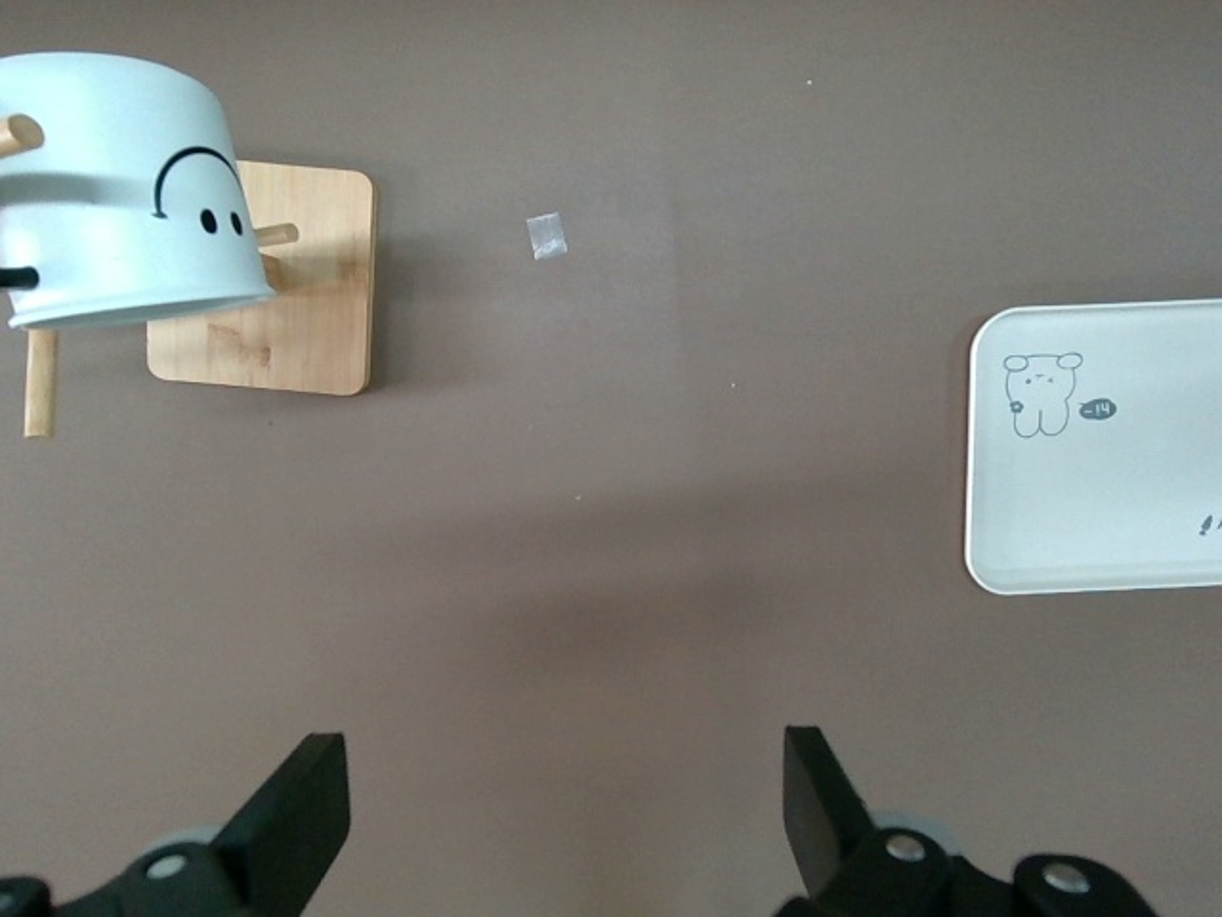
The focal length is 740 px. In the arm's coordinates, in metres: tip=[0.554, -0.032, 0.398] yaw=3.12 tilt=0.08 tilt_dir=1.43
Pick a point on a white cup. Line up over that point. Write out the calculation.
White cup: at (125, 211)
Spot straight below the gripper: (608, 461)
Offset right in the picture ≈ -0.165 m
Offset up in the picture ≈ 0.138 m
Picture right, in the arm's axes = (cos(yaw), sin(yaw)) = (cos(3.12), sin(3.12)) = (-1.000, 0.022)
Picture up, in the arm's axes = (-sin(yaw), cos(yaw)) = (-0.022, -1.000)
Move = offset right * picture right + offset up * picture up = -0.165 * (-1.000, 0.022) + 0.138 * (-0.022, -1.000) = (0.162, -0.142) m
Goal = tip + move = (0.554, -0.032) + (0.162, -0.142) = (0.716, -0.174) m
Length of the move = sqrt(0.162^2 + (-0.142)^2) = 0.215 m
Lined up before the move (within 0.02 m)? 0.215 >= 0.02, so no
